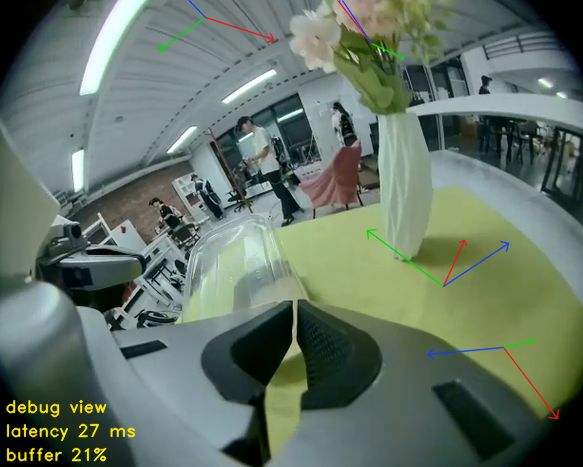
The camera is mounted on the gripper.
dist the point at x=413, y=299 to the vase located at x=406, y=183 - 0.16 m
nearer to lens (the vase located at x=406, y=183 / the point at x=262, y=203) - the vase located at x=406, y=183
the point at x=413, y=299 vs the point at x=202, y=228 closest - the point at x=413, y=299
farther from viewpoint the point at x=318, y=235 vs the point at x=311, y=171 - the point at x=311, y=171
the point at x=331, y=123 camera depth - 3.07 m
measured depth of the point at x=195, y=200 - 4.49 m
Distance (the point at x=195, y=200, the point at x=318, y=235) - 5.51 m
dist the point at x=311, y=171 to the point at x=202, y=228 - 3.51 m
